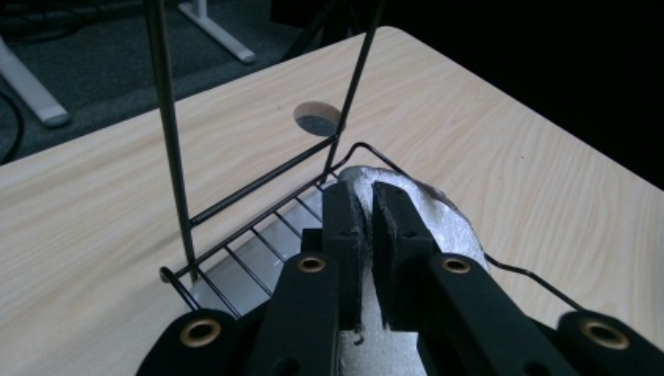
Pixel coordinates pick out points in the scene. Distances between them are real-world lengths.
The vector from pixel (620, 171) to pixel (547, 182) has a length of 0.127m.
Pixel (414, 268) sits 0.079m from the camera.
Relative to pixel (315, 293), pixel (620, 171) is further back by 0.327m.
Pixel (80, 66) lies at roughly 1.294m from the camera.
The distance between the lens and pixel (68, 248) is 0.192m.
Of pixel (99, 306) and pixel (547, 182), the camera is farther from pixel (547, 182).
